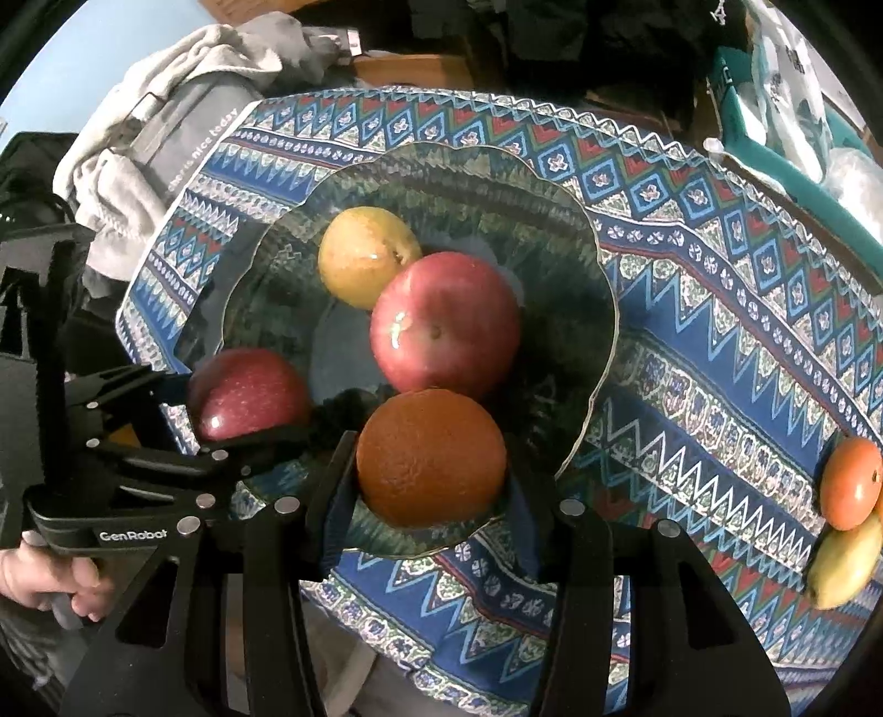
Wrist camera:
Is the claim 'the smaller orange fruit at (x=430, y=451) is nearer the camera than the red apple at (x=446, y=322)' true?
yes
If this photo were rotated 180 degrees, which would then sit nearer the top edge, the smaller orange fruit at (x=430, y=451) or the yellow fruit at (x=366, y=245)?
the smaller orange fruit
